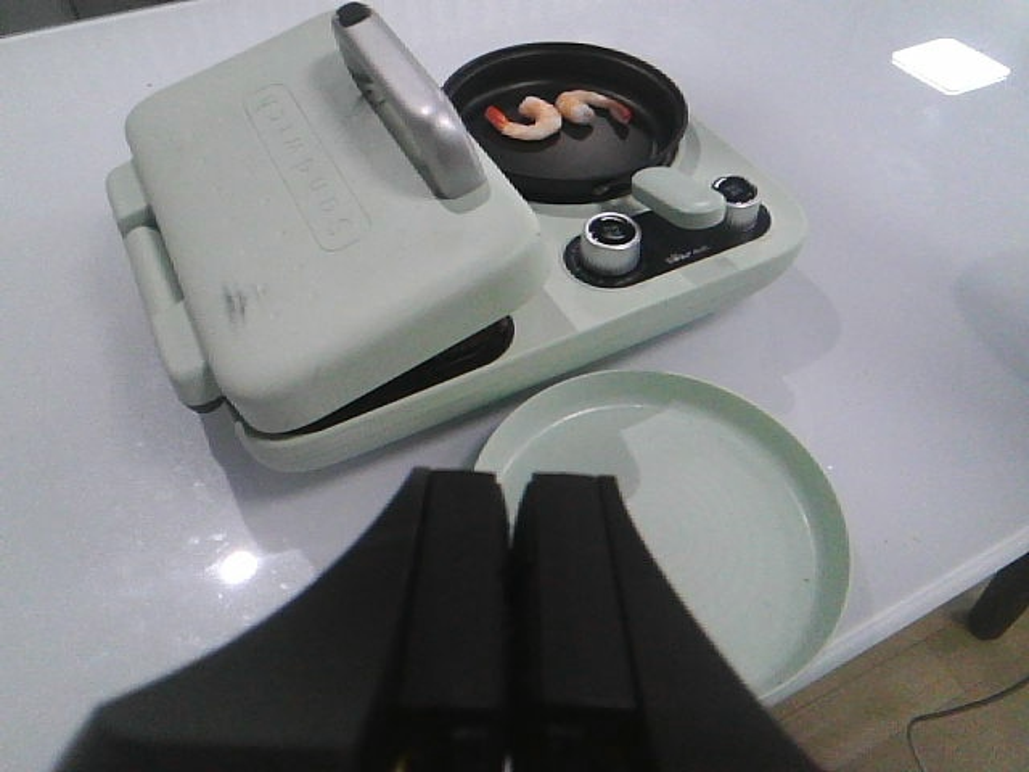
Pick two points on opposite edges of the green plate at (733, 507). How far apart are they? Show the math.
Actual size ≈ 17.7 cm
Edges: (543, 391), (839, 612)
Size in pixels = √((839 - 543)² + (612 - 391)²) = 369 px
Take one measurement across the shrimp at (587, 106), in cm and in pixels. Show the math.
Actual size ≈ 4.9 cm
Edges: (557, 106), (626, 106)
Size in pixels = 626 - 557 = 69 px
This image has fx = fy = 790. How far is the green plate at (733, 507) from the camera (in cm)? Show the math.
Depth = focal length · actual size / size in pixels = 790 · 17.7 / 369 = 37.9 cm
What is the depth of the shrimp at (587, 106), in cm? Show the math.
Depth = focal length · actual size / size in pixels = 790 · 4.9 / 69 = 56.1 cm
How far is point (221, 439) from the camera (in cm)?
43.9
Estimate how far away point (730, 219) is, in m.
0.46
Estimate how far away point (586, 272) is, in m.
0.44
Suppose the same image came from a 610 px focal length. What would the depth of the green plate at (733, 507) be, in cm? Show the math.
Depth = focal length · actual size / size in pixels = 610 · 17.7 / 369 = 29.3 cm
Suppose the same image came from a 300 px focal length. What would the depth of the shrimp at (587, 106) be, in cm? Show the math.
Depth = focal length · actual size / size in pixels = 300 · 4.9 / 69 = 21.3 cm
